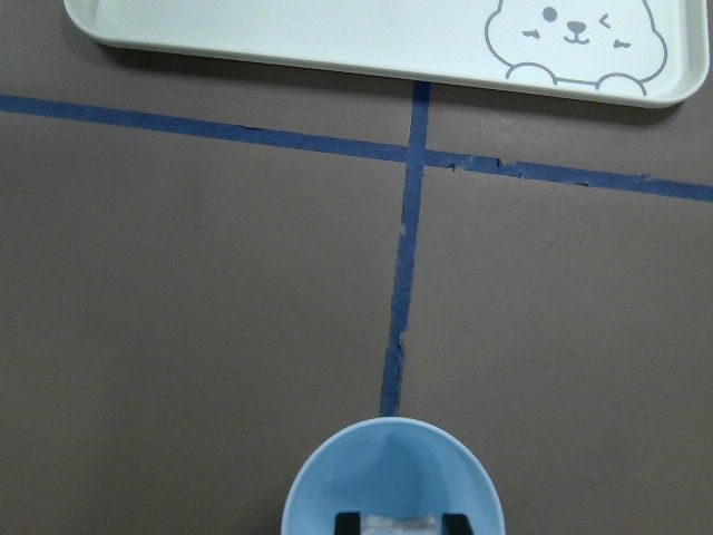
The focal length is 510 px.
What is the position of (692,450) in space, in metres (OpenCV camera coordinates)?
(0.173, 0.096, 0.265)

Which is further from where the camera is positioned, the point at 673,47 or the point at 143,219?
the point at 673,47

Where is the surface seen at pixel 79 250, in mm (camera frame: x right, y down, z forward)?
(-149, -8, 276)

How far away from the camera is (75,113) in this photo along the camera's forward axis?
29.3 centimetres

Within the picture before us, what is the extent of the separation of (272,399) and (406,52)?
213 mm

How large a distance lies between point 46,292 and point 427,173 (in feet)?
0.706

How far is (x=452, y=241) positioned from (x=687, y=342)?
0.450 feet

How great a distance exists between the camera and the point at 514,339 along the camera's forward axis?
274 mm

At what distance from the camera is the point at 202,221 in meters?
0.282

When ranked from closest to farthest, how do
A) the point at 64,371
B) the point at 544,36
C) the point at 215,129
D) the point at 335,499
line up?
the point at 335,499 < the point at 64,371 < the point at 215,129 < the point at 544,36

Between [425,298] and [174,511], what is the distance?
16.4 cm

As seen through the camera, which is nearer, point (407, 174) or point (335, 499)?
point (335, 499)

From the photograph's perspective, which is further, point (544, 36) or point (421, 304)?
point (544, 36)

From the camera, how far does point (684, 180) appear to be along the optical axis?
0.297m

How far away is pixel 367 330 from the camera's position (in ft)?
0.894

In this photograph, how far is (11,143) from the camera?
287 mm

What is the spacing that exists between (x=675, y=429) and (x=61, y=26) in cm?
41.1

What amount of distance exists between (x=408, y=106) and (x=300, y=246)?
0.105 meters

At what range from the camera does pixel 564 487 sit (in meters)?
0.259

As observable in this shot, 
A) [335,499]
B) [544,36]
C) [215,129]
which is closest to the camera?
[335,499]

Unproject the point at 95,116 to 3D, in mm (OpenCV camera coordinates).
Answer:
(-149, -85, 292)

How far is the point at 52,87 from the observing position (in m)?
0.295

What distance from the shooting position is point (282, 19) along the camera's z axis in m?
0.309
